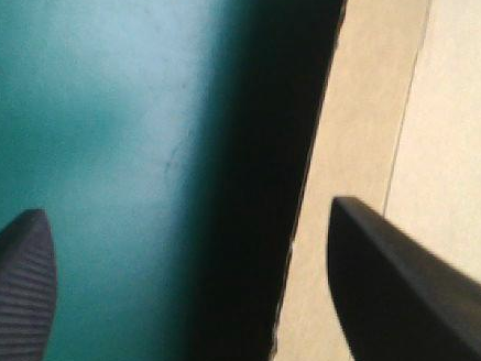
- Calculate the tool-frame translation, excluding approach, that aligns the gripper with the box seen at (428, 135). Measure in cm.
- right: 12.6 centimeters / down: 4.5 centimeters
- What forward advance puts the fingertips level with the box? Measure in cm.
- 15.5 centimeters
